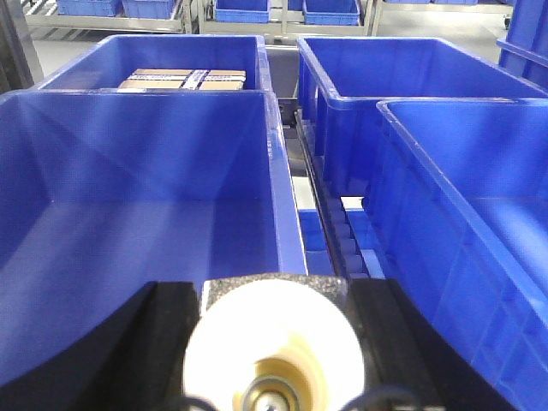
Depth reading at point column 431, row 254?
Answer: The depth is 43.3 centimetres.
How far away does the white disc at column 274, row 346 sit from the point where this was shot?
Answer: About 9.9 centimetres.
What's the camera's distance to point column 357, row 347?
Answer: Close to 9.0 centimetres.
